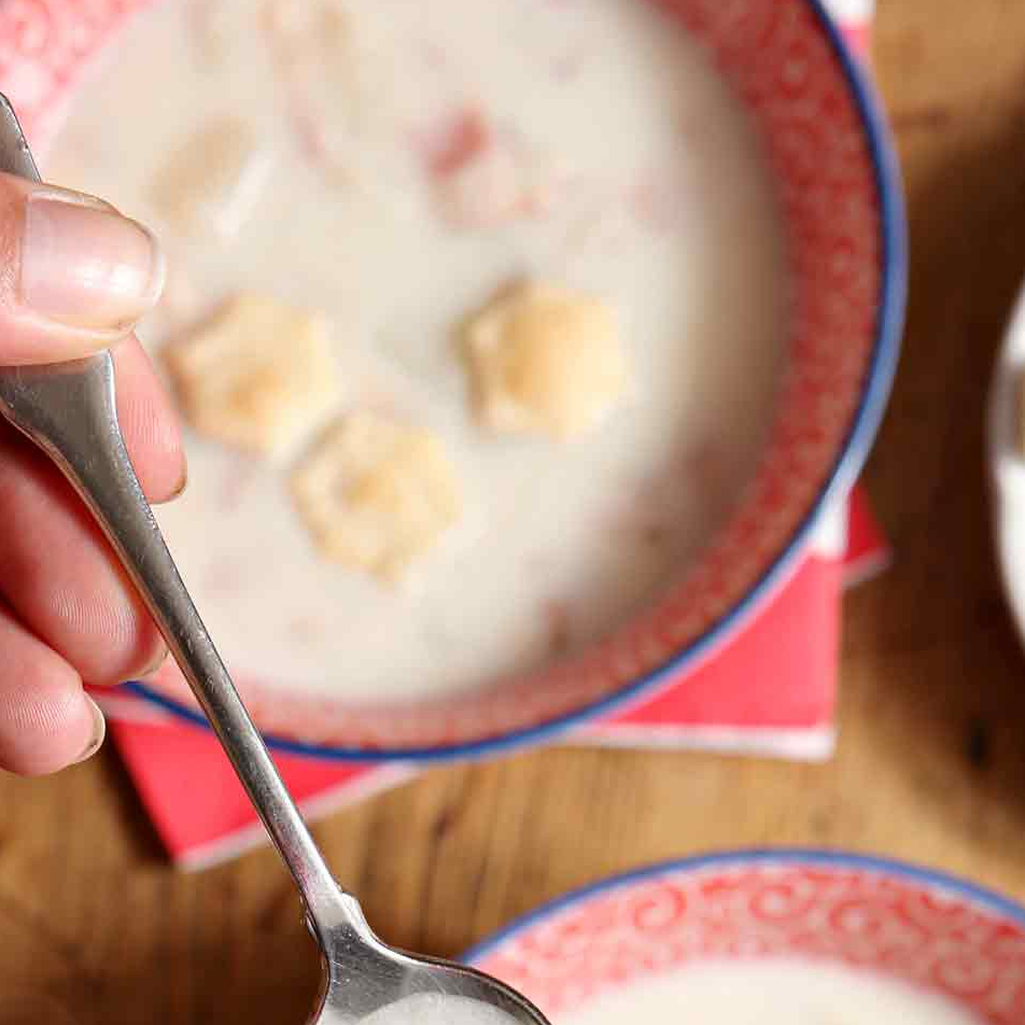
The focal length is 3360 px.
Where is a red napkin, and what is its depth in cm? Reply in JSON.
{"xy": [681, 716], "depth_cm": 51.4}
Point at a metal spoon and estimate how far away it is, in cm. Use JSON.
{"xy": [169, 602], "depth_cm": 43.5}
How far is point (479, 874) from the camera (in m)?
0.523
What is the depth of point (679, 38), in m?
0.525
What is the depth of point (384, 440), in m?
0.517
